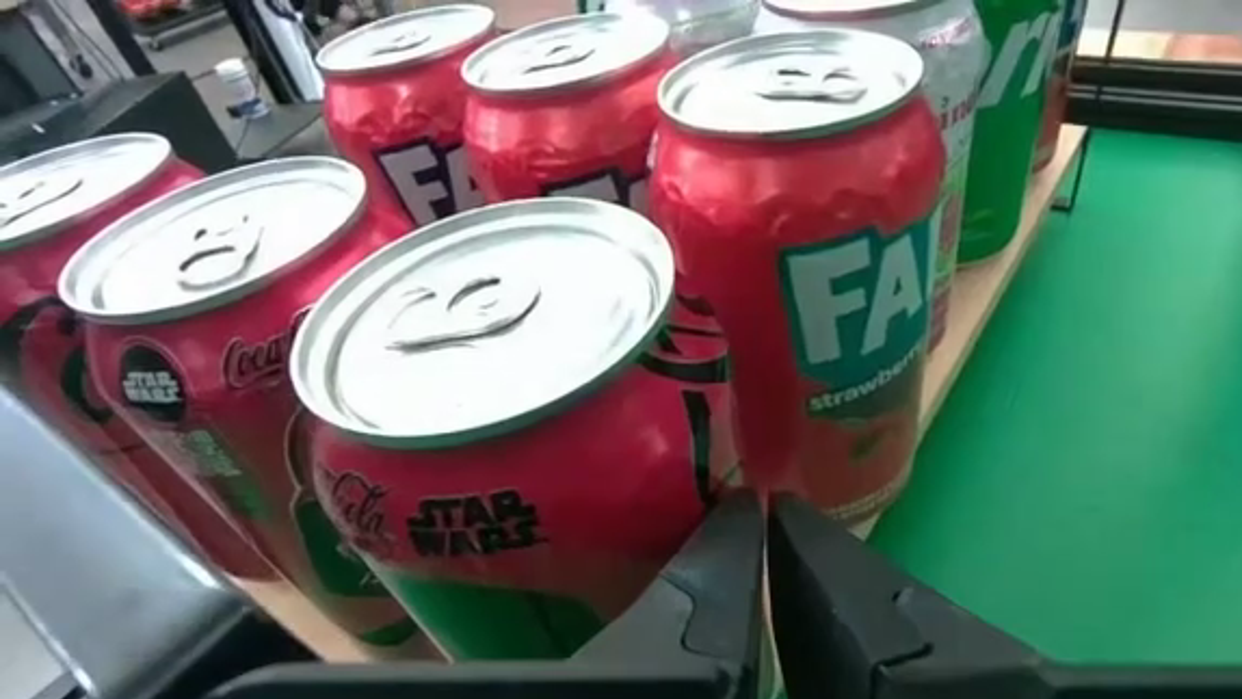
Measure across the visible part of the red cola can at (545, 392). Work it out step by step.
Actual size ≈ 5.6 cm
Opposite edges: (358, 547), (672, 288)
Size in pixels = √((672 − 358)² + (547 − 288)²) = 407 px
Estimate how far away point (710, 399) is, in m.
0.10
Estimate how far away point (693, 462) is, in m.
0.10
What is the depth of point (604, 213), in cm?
11.3
